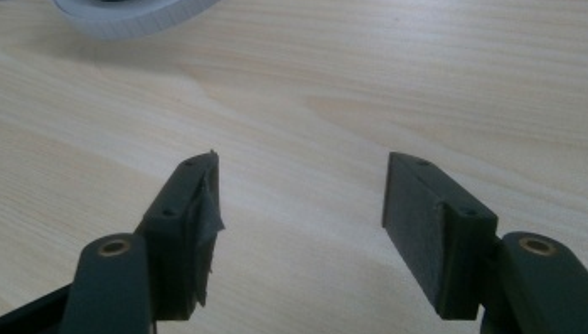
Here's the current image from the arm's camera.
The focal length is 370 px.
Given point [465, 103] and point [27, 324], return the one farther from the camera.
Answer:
point [465, 103]
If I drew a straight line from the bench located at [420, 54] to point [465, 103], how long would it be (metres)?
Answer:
0.036 m
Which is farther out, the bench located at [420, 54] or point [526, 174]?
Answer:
the bench located at [420, 54]
